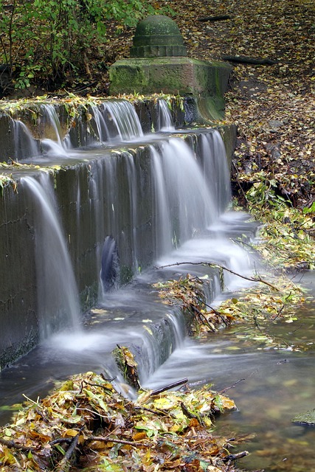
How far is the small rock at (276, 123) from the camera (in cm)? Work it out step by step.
Opposite edges: (268, 124), (283, 123)
Actual size: about 27.1 cm
Size in pixels = sqrt((283 - 268)^2 + (124 - 123)^2) = 15 px
Focal length: about 720 px
Depth = focal length * actual size / size in pixels = 720 * 27.1 / 15 = 1300.8 cm
